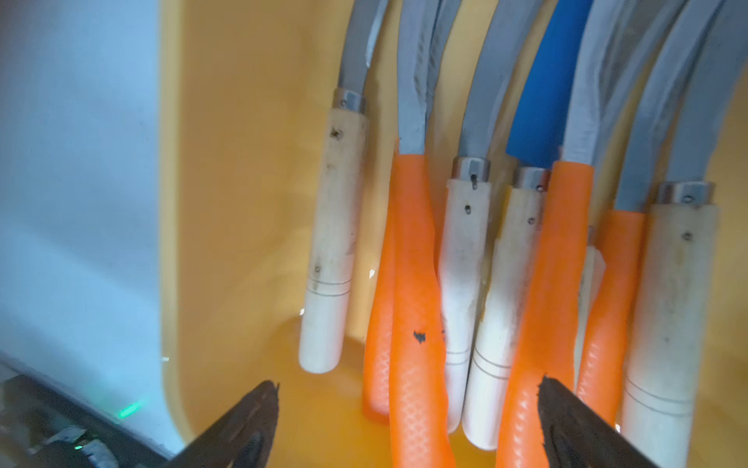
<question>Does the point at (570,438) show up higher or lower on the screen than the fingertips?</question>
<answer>lower</answer>
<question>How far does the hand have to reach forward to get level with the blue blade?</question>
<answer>6.3cm</answer>
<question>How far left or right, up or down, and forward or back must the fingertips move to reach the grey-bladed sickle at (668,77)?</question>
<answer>right 10.9cm; up 9.6cm; forward 5.9cm</answer>
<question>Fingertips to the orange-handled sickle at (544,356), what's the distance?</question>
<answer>6.5cm</answer>
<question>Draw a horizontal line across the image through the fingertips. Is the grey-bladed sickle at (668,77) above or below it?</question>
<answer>above</answer>
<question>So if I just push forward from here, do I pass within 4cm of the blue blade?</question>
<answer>no</answer>
